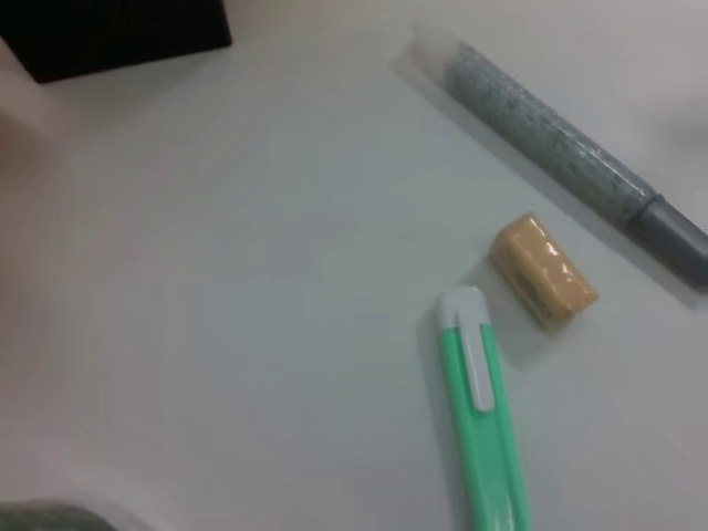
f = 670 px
[request] the knife at (481, 430) further than 20 in from cam
A: No
B: Yes
[reply] A
[request] the spot at (250, 180) further than 6 in from cam
A: No
B: Yes
[reply] B
[request] the spot at (427, 384) further than 5.6 in from cam
A: No
B: Yes
[reply] B
[request] the spot at (414, 121) further than 20 in from cam
A: Yes
B: No
[reply] B
[request] the spot at (165, 375) further than 10 in from cam
A: No
B: Yes
[reply] A
